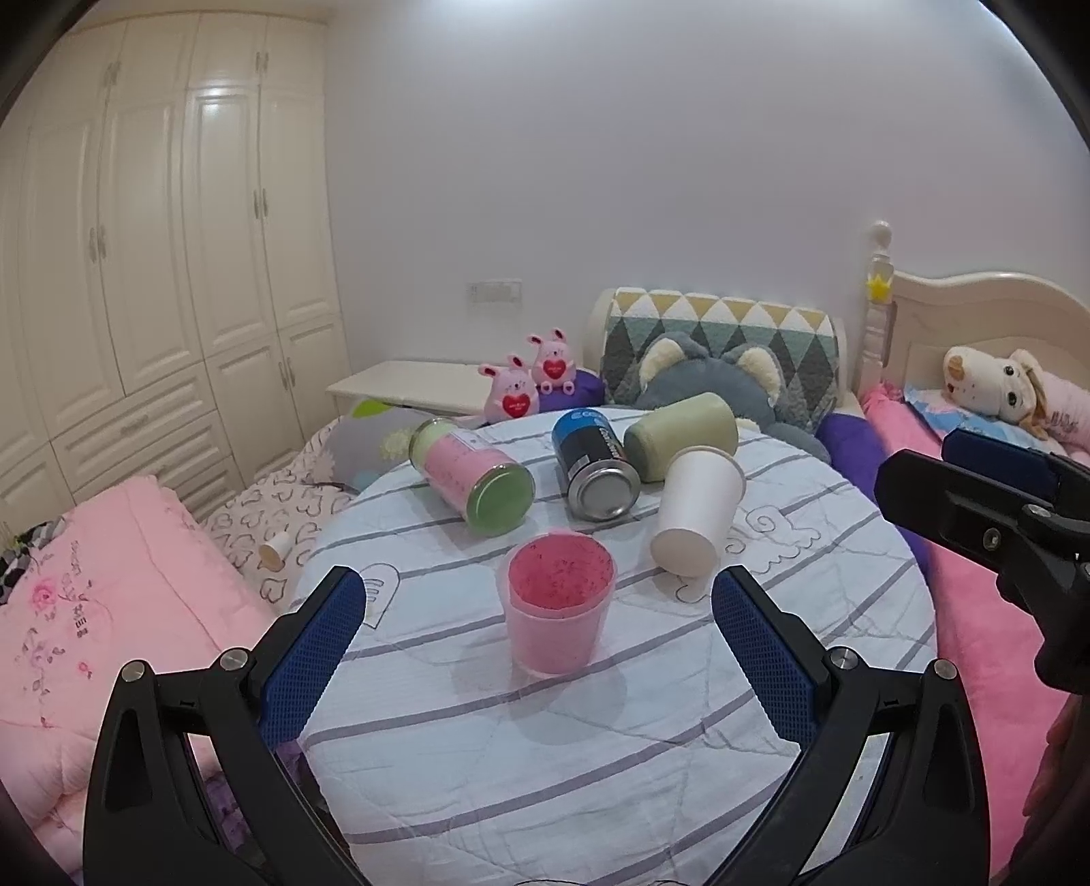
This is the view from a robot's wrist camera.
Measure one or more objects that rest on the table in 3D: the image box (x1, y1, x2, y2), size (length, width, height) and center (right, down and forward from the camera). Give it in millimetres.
- pink plastic cup: [497, 530, 617, 677]; [64, 64, 64]; [9, 100, 243] mm

